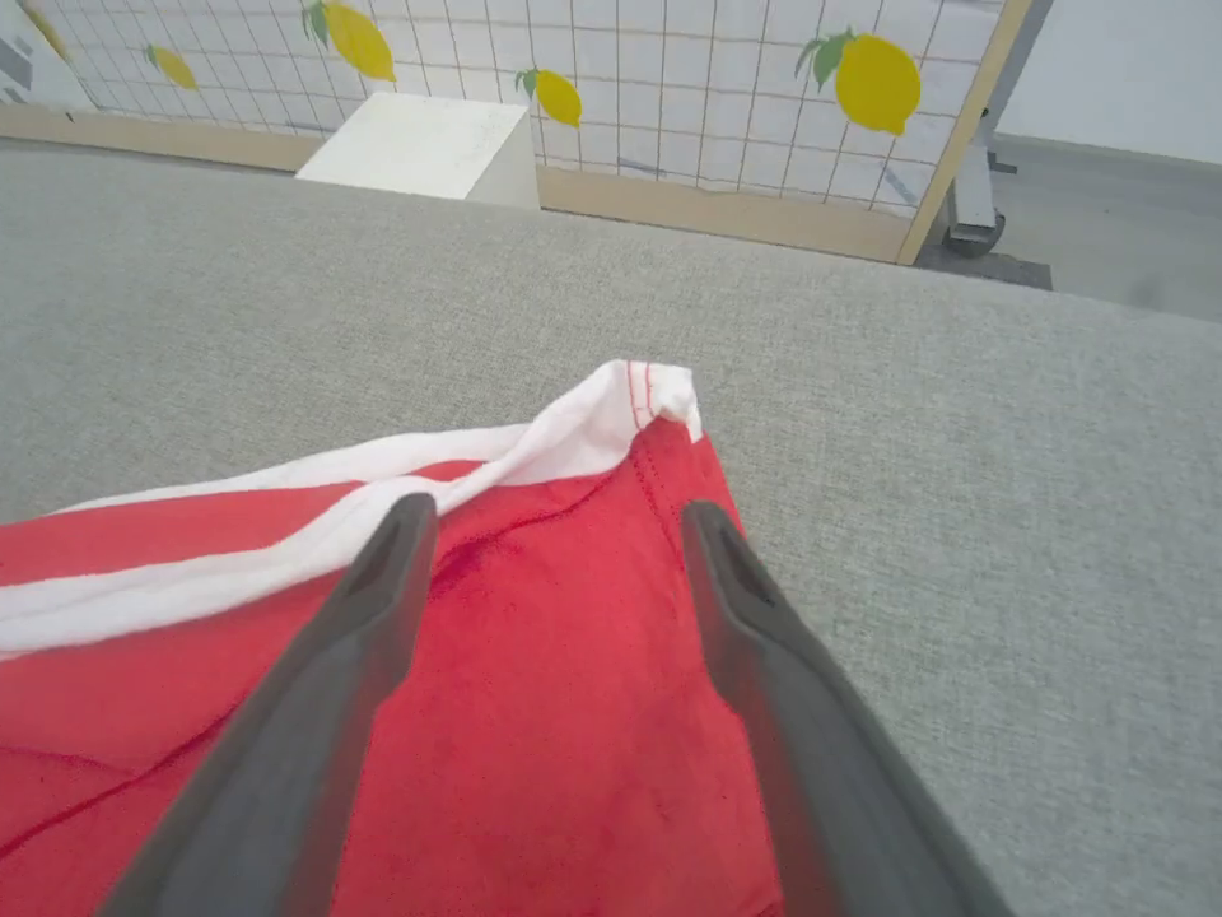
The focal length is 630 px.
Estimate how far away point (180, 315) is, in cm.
26.3
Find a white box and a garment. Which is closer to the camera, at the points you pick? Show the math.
White box: pixel (419, 148), depth ≈ 72.8 cm
Garment: pixel (546, 662), depth ≈ 15.6 cm
Depths: 15.6 < 72.8
Closer: garment
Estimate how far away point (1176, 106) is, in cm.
62.2
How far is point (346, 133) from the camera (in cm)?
76.5
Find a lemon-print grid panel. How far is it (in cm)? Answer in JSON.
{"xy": [737, 88], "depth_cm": 64.5}
